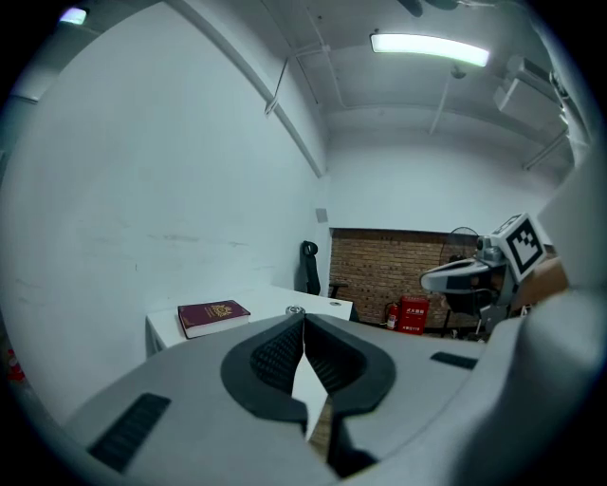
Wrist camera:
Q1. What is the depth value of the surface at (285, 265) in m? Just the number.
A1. 1.27

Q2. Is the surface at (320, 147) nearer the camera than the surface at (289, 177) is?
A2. No.

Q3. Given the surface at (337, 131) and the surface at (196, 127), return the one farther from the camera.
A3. surface at (337, 131)

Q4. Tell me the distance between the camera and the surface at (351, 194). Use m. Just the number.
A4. 2.00

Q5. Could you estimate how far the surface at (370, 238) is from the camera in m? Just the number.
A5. 2.02

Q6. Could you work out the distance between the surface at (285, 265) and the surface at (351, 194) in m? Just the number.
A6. 1.46

